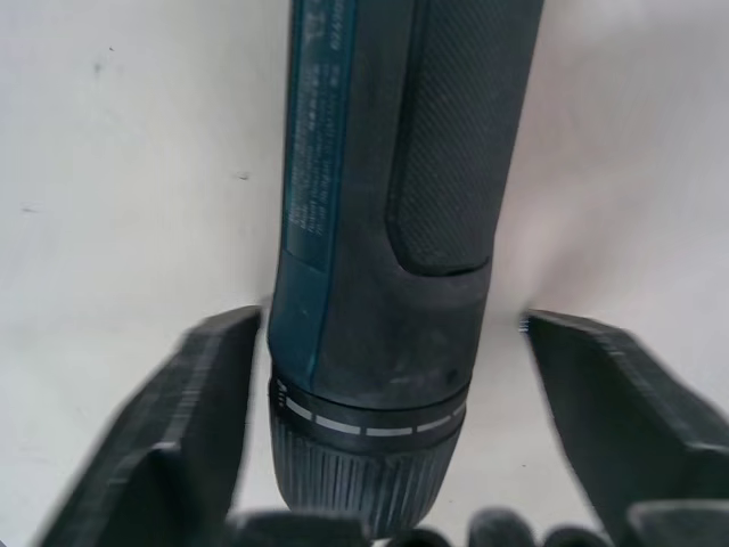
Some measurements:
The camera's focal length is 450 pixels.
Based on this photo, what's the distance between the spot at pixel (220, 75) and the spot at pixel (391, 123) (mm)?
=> ~37 mm
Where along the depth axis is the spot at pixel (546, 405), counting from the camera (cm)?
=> About 9.2 cm.
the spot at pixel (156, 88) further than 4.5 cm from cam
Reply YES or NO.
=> YES
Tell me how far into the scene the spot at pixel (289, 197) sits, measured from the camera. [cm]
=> Roughly 7.2 cm from the viewpoint.
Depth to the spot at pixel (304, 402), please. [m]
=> The spot at pixel (304, 402) sits about 0.080 m away.
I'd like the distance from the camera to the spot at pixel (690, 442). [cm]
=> It's roughly 5.9 cm from the lens.
